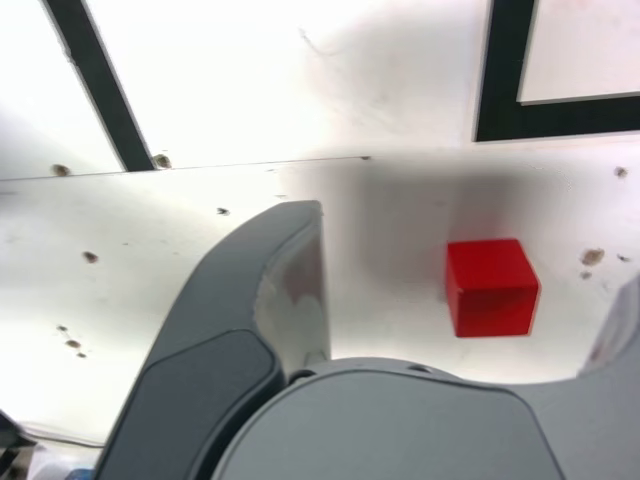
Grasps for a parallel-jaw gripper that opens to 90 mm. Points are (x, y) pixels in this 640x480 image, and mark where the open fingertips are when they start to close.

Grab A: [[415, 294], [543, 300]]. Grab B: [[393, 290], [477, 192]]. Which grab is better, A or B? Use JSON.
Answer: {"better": "A", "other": "slips"}

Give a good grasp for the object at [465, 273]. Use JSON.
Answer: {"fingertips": [[428, 278], [541, 274]]}

